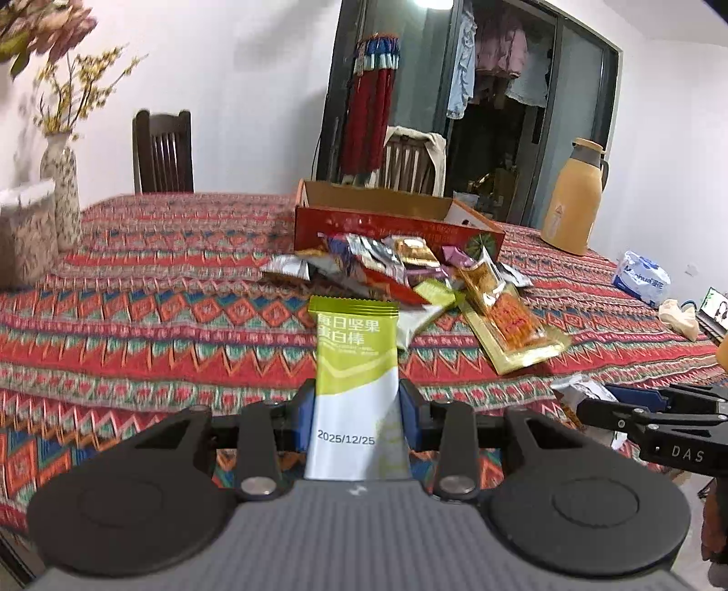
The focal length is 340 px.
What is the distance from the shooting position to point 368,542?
0.045m

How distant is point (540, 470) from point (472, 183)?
13.769 ft

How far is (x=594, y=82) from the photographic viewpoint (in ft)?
6.014

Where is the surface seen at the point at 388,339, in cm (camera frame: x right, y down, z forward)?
(1.5, 1.9, 16.9)

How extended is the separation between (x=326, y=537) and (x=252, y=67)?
2.151m

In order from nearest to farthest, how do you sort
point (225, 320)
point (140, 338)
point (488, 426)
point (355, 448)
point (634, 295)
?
point (488, 426) < point (355, 448) < point (140, 338) < point (225, 320) < point (634, 295)

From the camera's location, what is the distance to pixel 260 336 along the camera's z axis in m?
0.296

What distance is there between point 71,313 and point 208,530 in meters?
0.360

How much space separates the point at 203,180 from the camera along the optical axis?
1484 millimetres

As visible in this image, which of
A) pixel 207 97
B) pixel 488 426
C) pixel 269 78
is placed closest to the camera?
pixel 488 426

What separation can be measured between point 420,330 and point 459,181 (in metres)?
3.858

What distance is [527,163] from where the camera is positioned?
3.328 m

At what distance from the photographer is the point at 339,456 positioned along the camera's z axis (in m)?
0.114

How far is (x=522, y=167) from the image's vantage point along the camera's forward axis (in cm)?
343.2

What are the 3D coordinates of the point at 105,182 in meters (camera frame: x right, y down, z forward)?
(-0.631, -0.300, 0.634)

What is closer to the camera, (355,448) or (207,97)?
(355,448)

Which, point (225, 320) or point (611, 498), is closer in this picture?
point (611, 498)

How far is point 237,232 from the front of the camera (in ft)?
1.703

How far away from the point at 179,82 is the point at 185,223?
33.03 inches

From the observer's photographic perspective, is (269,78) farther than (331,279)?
Yes

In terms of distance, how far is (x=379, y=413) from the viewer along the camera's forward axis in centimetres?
13.3

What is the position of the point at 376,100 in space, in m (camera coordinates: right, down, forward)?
(0.089, -0.983, 1.436)

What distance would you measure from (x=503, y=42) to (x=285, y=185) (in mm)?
2324
